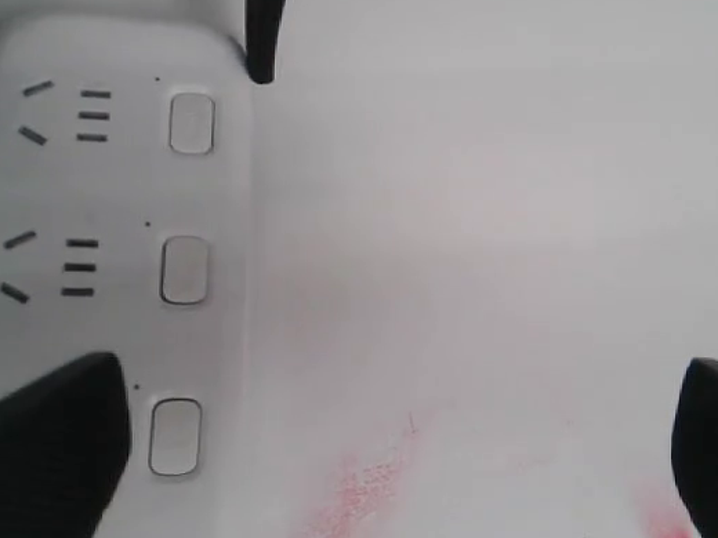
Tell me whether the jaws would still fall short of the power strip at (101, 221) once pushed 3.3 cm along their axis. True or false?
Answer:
True.
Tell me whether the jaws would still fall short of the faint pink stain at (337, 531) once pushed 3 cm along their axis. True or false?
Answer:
True.
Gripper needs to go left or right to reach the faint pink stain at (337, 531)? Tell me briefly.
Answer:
Looks like left.
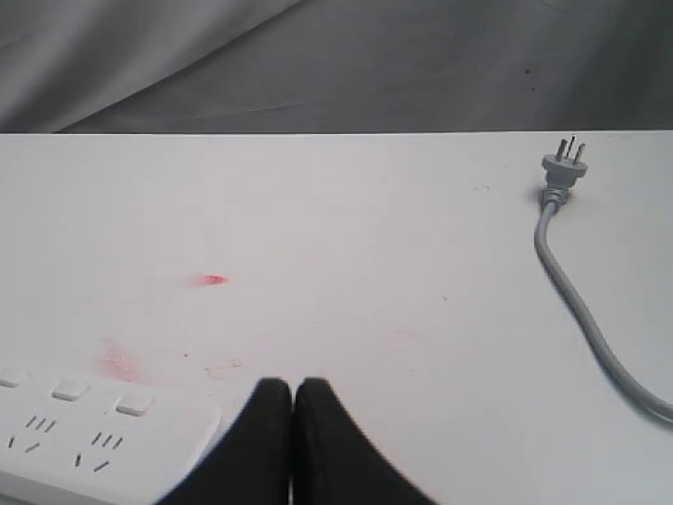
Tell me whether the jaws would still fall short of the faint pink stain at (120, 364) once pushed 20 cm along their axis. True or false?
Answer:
True.
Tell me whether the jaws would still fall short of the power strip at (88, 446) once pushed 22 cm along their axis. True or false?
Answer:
False.
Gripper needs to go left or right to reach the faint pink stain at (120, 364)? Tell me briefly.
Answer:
Looks like left.
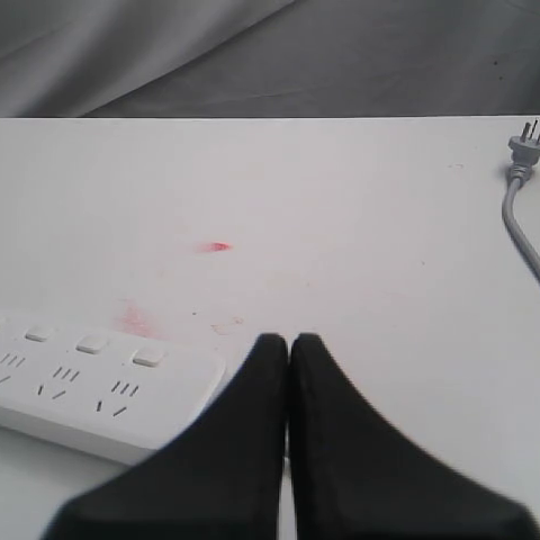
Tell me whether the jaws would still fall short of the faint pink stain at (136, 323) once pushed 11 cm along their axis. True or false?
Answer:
True.
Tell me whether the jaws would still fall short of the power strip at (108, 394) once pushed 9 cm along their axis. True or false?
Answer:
True.
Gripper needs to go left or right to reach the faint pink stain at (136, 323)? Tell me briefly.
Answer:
Looks like left.
